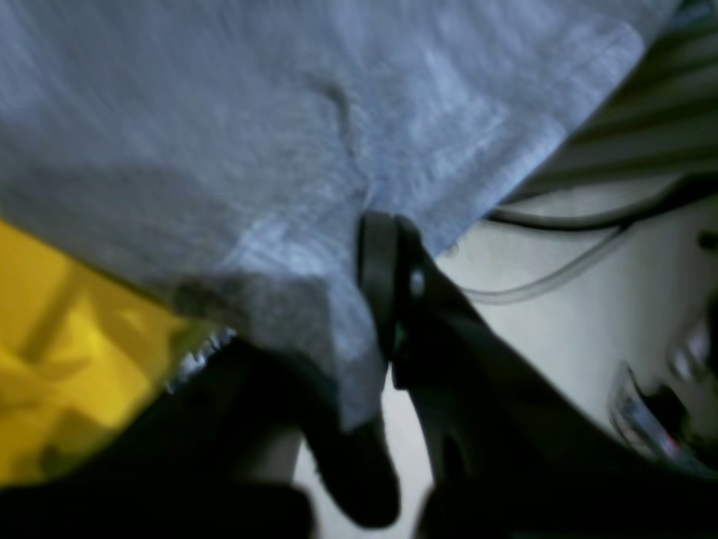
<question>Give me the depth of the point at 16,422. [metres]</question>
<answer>0.173 m.</answer>
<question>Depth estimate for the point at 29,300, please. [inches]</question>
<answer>6.7 in.</answer>
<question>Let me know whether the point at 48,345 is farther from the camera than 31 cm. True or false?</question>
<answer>False.</answer>
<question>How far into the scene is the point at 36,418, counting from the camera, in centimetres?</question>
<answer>17.5 cm.</answer>
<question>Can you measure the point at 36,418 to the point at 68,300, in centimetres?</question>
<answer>5.3 cm.</answer>
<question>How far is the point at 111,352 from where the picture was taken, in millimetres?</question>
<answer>183 mm.</answer>
